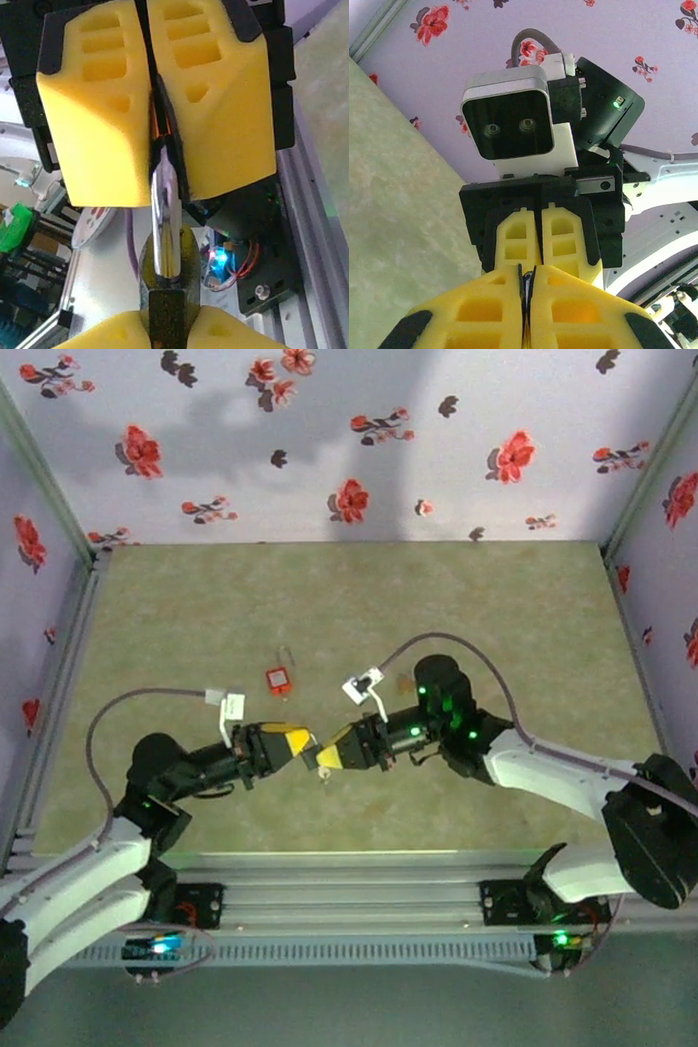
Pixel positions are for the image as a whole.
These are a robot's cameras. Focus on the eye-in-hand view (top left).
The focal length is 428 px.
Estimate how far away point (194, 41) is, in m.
0.098
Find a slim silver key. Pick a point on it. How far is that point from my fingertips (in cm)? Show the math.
Where the fingertips would meet: at (167, 332), depth: about 9.3 cm
Slim silver key: at (163, 220), depth: about 7.7 cm
Ahead = object depth - fingertip depth = 7.7 - 9.3 = -1.6 cm
Right of the fingertips: about -0.1 cm
Down from the fingertips: about -2.7 cm
Distance = sqrt(ahead^2 + right^2 + down^2) = sqrt((-1.6)^2 + (-0.1)^2 + (-2.7)^2) = 3.1 cm
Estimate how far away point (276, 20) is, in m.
0.153
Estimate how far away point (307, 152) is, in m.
0.453
